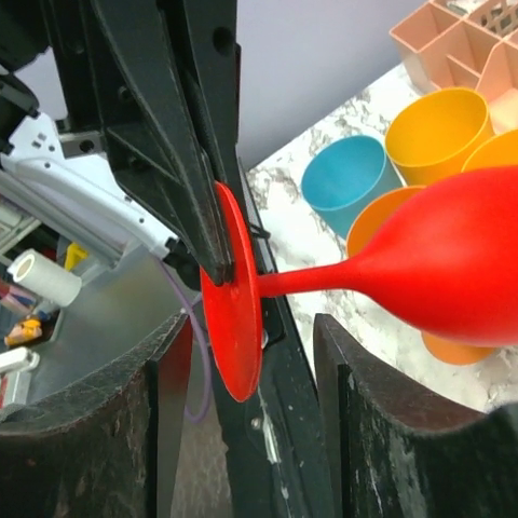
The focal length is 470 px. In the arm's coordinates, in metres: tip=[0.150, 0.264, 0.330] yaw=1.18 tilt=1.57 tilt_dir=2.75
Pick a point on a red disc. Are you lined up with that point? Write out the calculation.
Red disc: pixel (232, 299)
Where the gripper would land if lowered straight down: (254, 321)
Error right in the picture ≈ -0.012 m
Error up in the picture ≈ 0.016 m
Picture right, in the arm's axes = (cos(yaw), sin(yaw)) = (cos(1.18), sin(1.18)) = (0.381, 0.925)
Picture up, in the arm's axes = (-sin(yaw), cos(yaw)) = (-0.925, 0.381)
Move = error right * picture right + error up * picture up = -0.012 * (0.381, 0.925) + 0.016 * (-0.925, 0.381) = (-0.019, -0.005) m
Goal = tip + move = (0.150, 0.264) + (-0.019, -0.005) = (0.131, 0.259) m
Distance to move = sqrt((-0.019)^2 + (-0.005)^2) = 0.01965 m
Lined up (within 0.02 m)? 0.01965 < 0.02, so yes
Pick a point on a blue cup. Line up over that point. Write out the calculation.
Blue cup: pixel (350, 175)
Where the gripper would land if lowered straight down: (254, 321)
Error right in the picture ≈ -0.017 m, after correcting for the viewing angle (in raw pixels, the point is right of the landing spot)
Error up in the picture ≈ 0.271 m
Picture right, in the arm's axes = (cos(yaw), sin(yaw)) = (cos(1.18), sin(1.18)) = (0.381, 0.925)
Picture up, in the arm's axes = (-sin(yaw), cos(yaw)) = (-0.925, 0.381)
Move = error right * picture right + error up * picture up = -0.017 * (0.381, 0.925) + 0.271 * (-0.925, 0.381) = (-0.257, 0.088) m
Goal = tip + move = (0.150, 0.264) + (-0.257, 0.088) = (-0.107, 0.352) m
Distance to move = sqrt((-0.257)^2 + 0.088^2) = 0.272 m
Already lined up (within 0.02 m)? 0.272 >= 0.02, so no
